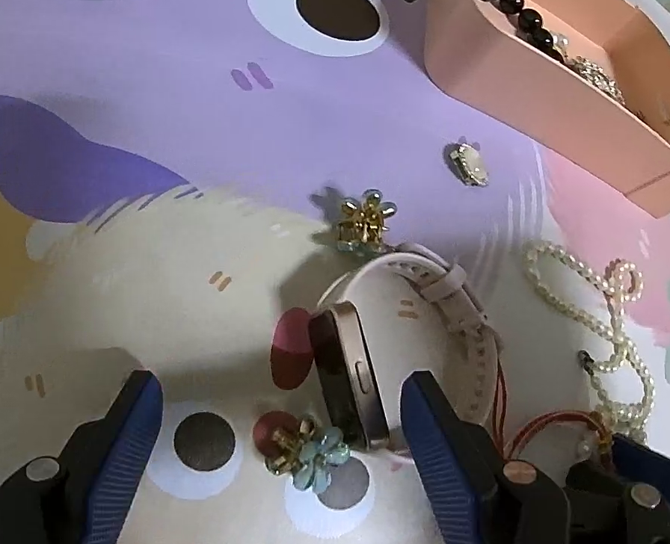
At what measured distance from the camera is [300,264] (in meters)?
0.15

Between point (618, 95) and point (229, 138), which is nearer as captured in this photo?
point (229, 138)

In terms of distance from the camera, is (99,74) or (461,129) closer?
(99,74)

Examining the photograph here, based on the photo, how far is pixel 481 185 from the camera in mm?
182

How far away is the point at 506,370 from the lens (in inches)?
6.50

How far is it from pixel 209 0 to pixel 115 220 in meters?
0.11

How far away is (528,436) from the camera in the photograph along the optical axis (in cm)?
16.1

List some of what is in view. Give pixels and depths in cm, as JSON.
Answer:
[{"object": "flower earring", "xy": [305, 449], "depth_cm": 12.2}, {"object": "pink smartwatch", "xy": [354, 382], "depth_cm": 11.9}]

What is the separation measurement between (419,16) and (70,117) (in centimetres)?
17.0

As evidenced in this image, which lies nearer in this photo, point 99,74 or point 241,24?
point 99,74

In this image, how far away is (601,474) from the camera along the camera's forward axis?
143mm

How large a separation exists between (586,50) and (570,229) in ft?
0.51

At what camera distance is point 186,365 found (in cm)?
12.9

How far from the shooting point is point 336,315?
0.406 feet

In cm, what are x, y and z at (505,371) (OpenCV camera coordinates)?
(6.5, 3.8, 16.5)

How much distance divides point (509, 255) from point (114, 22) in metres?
0.19

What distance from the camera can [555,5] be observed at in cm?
24.3

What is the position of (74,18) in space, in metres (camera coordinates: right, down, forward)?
(-0.103, -0.105, 0.145)
